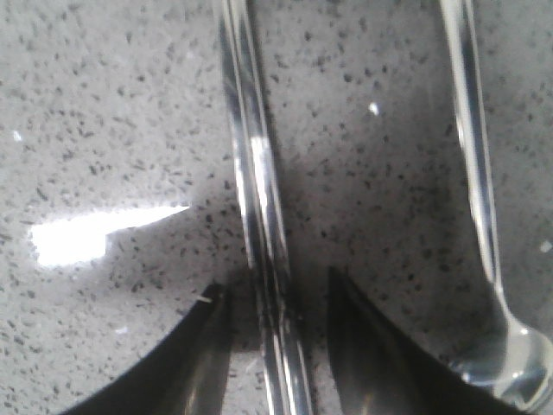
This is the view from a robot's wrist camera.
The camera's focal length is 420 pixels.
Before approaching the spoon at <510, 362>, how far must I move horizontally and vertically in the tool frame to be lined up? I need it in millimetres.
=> Move 67 mm right and 20 mm down.
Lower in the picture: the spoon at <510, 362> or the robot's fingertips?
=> In the picture, the spoon at <510, 362> appears lower than the robot's fingertips.
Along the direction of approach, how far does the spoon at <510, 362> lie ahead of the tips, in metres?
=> 0.005 m.
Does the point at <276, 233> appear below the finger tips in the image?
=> No.
